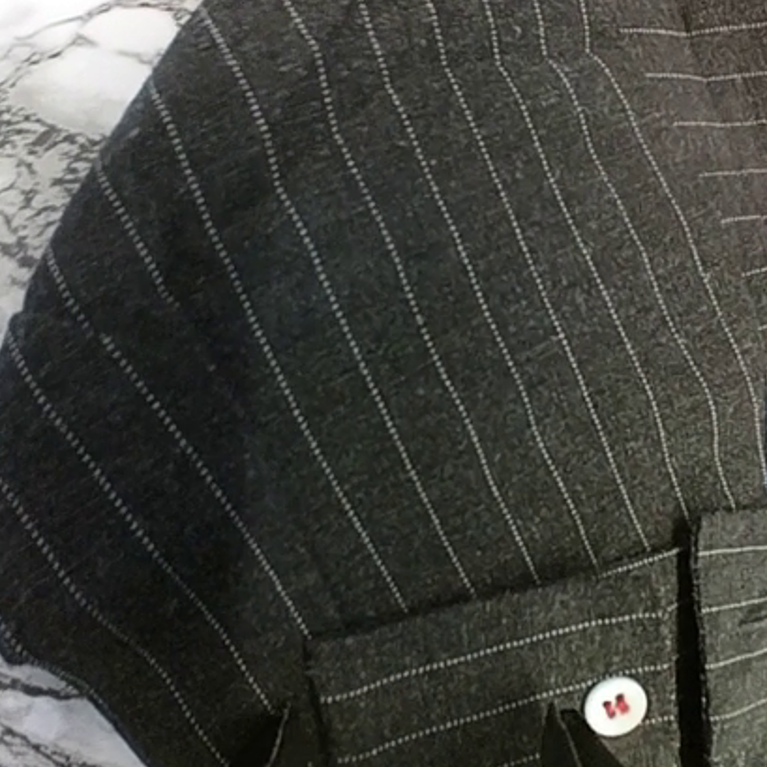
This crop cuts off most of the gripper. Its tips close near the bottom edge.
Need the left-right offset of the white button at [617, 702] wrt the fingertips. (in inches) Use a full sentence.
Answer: Lining my fingers up with the white button at [617, 702] takes a sideways move of 1.3 in to the right.
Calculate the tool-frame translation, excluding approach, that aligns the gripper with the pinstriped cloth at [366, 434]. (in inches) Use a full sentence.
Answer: The sideways and vertical offset from the gripper's axis to the pinstriped cloth at [366, 434] is 0.3 in to the left and 1.8 in up.
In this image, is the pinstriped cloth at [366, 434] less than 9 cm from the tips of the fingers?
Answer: Yes.
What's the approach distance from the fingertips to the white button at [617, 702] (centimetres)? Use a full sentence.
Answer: In the gripper's forward direction, the gap from the tips to the white button at [617, 702] measures 0.8 cm.
